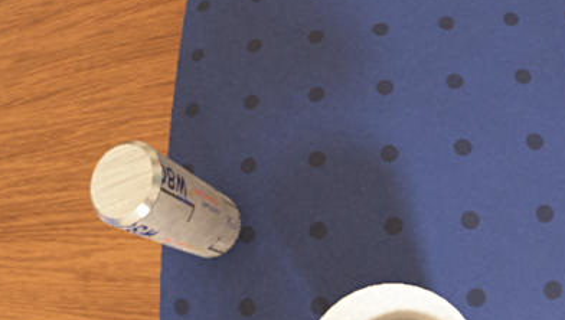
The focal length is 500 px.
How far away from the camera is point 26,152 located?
4.397ft

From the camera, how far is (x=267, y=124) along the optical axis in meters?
0.421

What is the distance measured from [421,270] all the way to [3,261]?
4.221 ft

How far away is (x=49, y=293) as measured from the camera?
1168 mm

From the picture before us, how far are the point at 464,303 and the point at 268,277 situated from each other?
0.150 m

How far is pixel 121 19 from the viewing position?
4.554 ft

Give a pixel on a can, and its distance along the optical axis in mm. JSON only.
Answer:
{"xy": [162, 201], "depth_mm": 284}

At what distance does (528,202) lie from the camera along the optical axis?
339mm

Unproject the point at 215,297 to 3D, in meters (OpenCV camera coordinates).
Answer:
(-0.055, 0.109, 0.386)

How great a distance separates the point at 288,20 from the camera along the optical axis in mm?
450

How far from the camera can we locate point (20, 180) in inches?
51.72

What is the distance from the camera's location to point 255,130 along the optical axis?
423 mm

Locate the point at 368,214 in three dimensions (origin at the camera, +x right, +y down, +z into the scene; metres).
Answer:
(0.065, 0.041, 0.372)
